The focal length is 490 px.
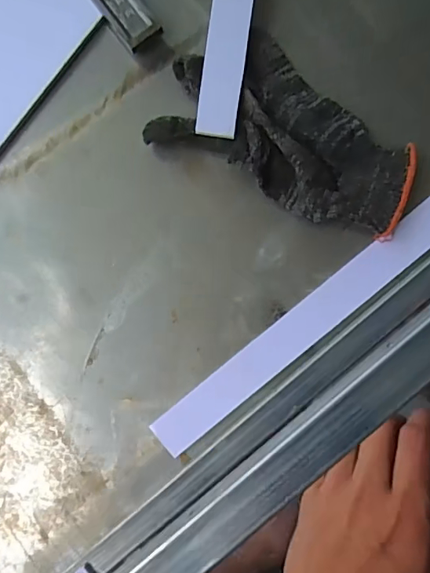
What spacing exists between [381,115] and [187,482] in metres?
0.29

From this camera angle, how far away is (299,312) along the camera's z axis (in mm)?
345

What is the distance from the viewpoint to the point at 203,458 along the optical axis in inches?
13.30

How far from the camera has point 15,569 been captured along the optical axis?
0.34 m

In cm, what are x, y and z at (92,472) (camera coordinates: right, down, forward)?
(-8.6, 13.0, 34.2)

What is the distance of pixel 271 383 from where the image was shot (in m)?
0.34

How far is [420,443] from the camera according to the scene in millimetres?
260

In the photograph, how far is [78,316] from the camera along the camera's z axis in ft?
1.15

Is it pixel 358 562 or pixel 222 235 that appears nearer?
pixel 358 562

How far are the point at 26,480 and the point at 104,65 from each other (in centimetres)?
30.0

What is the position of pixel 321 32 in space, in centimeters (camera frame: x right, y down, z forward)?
(7.8, -18.7, 36.5)

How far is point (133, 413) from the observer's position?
345 millimetres

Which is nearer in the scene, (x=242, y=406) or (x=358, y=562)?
(x=358, y=562)

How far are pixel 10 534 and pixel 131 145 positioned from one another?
28.5 centimetres

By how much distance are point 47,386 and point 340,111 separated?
284mm

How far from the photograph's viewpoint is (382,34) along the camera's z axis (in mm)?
367

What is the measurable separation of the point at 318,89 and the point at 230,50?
2.70 inches

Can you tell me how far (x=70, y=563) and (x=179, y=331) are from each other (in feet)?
0.58

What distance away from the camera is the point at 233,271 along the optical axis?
35.4 cm

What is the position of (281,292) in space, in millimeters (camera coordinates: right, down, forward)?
(47, 4, 350)
